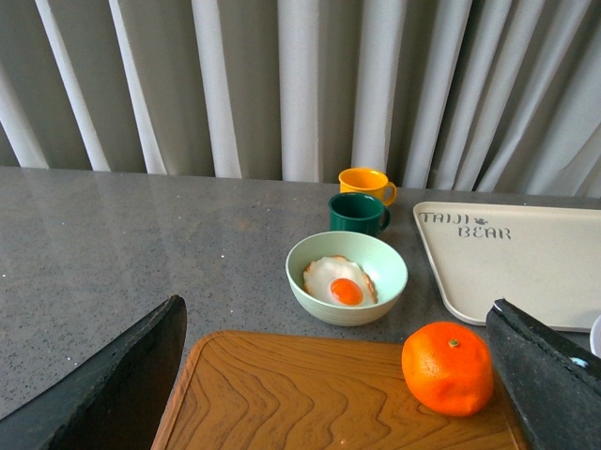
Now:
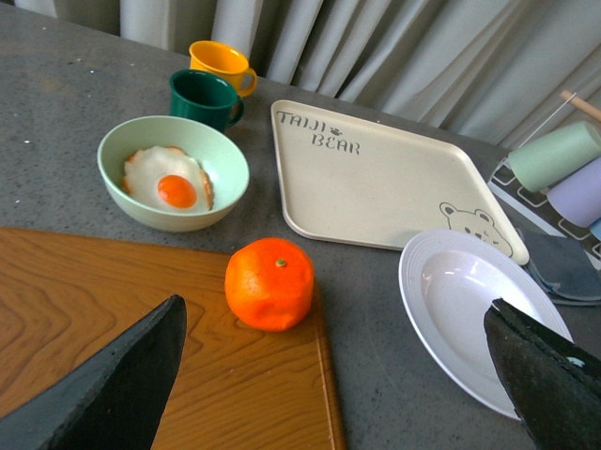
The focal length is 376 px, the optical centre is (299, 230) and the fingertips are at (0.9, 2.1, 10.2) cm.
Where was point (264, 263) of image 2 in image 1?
[438, 344]
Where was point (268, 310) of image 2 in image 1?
[449, 390]
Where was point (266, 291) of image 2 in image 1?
[444, 370]
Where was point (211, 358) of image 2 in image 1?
[401, 442]
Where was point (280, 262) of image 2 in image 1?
[453, 342]
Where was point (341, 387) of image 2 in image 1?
out of view
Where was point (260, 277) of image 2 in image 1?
[436, 358]
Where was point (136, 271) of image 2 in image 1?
[323, 361]
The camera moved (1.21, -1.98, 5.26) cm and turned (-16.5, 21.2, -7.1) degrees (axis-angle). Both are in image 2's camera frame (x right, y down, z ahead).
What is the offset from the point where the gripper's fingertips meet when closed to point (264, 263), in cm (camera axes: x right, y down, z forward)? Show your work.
Match in image 1: (438, 344)
Lens distortion: small
With the camera's turn undone = (438, 344) rotated by (16.5, -21.2, 7.1) degrees = (283, 235)
Parallax in y = 235 - 263 = -28 px
Pixels from centre = 235 - 230 = 5 px
Depth = (focal length × move down - pixels from centre × move ahead) / parallax = (376 × (-1.98) - 5 × 5.26) / (-28) = (-744.48 - 26.3) / (-28) = -770.78 / (-28) = 27.5 cm
Right of the camera = (x - centre x) × depth / focal length = (264 - 299) × 27.5 / 376 = -2.6 cm
Down from the camera = (y - centre y) × depth / focal length = (263 - 230) × 27.5 / 376 = 2.4 cm
Offset = (right, down, depth) - fingertips = (-2.6, 2.4, 27.5) - (0.9, 2.1, 10.2) = (-3.5, 0.3, 17.3) cm
Is that point where the fingertips would close? no
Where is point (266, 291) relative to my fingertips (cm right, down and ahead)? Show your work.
Match in image 1: (444, 370)
Lens distortion: small
With the camera's turn undone = (444, 370) rotated by (16.5, -21.2, 7.1) degrees = (284, 257)
Parallax in y = 257 - 291 = -34 px
Pixels from centre = 257 - 230 = 27 px
Depth = (focal length × move down - pixels from centre × move ahead) / parallax = (376 × (-1.98) - 27 × 5.26) / (-34) = (-744.48 - 142.02) / (-34) = -886.5 / (-34) = 26.1 cm
Right of the camera = (x - centre x) × depth / focal length = (266 - 299) × 26.1 / 376 = -2.3 cm
Down from the camera = (y - centre y) × depth / focal length = (291 - 230) × 26.1 / 376 = 4.2 cm
Offset = (right, down, depth) - fingertips = (-2.3, 4.2, 26.1) - (0.9, 2.1, 10.2) = (-3.2, 2.1, 15.9) cm
Is that point where the fingertips would close? no
